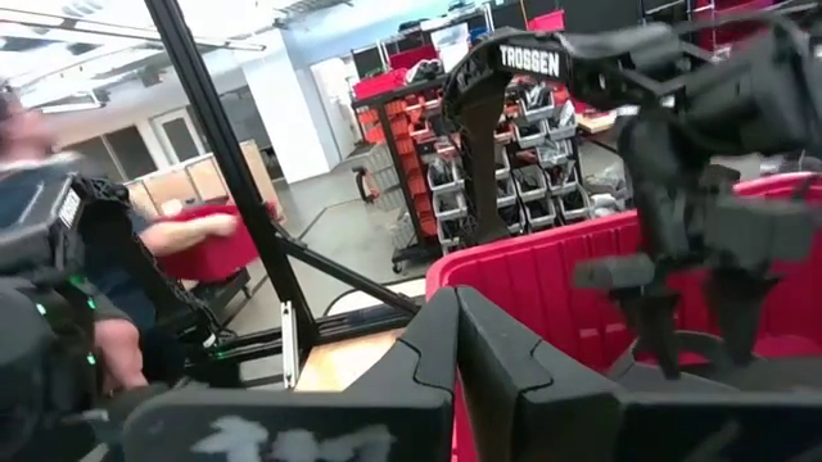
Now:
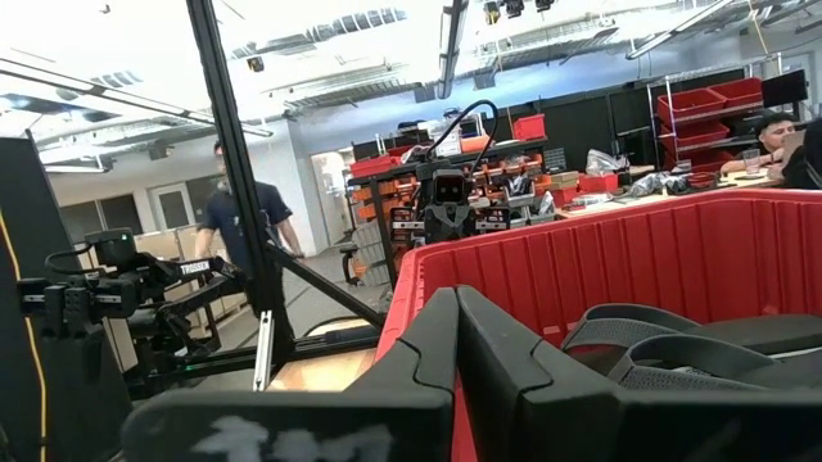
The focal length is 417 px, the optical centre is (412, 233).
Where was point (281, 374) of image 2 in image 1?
[309, 359]
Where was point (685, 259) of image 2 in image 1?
hidden
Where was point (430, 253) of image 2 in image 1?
[457, 265]
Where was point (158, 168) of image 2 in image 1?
[155, 95]
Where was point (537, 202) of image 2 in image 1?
[556, 113]
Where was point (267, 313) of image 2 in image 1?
[287, 304]
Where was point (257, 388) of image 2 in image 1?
[288, 379]
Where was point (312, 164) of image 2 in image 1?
[313, 75]
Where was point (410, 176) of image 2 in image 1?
[417, 96]
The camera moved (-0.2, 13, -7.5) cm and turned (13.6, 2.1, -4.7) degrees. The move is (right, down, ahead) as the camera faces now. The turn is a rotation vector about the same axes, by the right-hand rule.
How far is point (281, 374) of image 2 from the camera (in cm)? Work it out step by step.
In image 1: (309, 359)
Lens distortion: small
Corrected for the turn = (309, 359) rotated by (-13.6, -2.1, 4.7) degrees = (265, 469)
Shift in y = 469 - 374 = 95 px
Pixels from centre = 469 - 233 = 236 px
Depth = (focal length * move down - pixels from centre * move ahead) / shift = (417 * 13 - 236 * (-7.5)) / 95 = (5421 - (-1770)) / 95 = 7191 / 95 = 75.7 cm
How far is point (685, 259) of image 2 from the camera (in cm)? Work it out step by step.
In image 1: hidden, so can't triangulate
Estimated depth: about 53.1 cm
